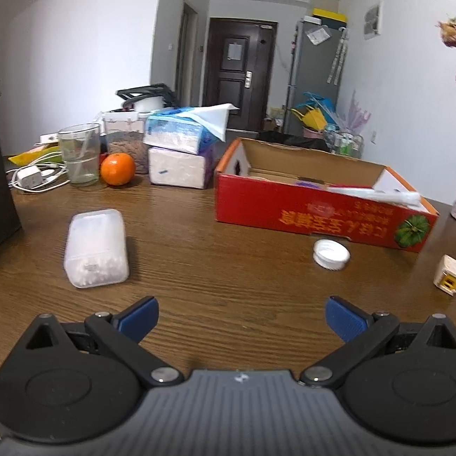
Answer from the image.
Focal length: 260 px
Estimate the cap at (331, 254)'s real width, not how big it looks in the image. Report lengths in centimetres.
~4.5 centimetres

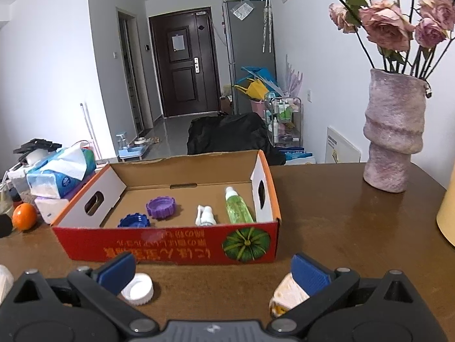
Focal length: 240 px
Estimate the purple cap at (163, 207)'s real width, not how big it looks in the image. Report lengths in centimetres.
~5.4 centimetres

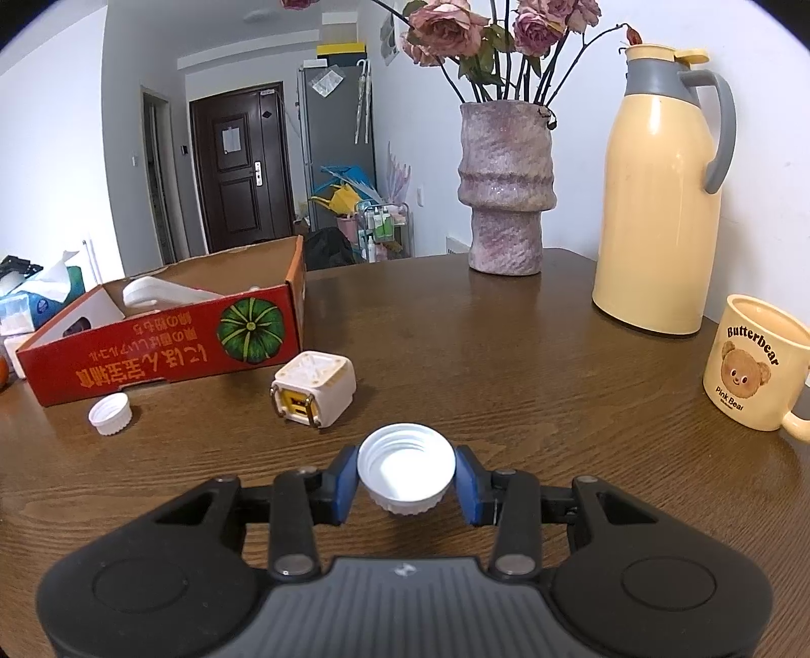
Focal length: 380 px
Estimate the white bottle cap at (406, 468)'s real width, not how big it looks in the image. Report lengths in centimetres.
~3.2 centimetres

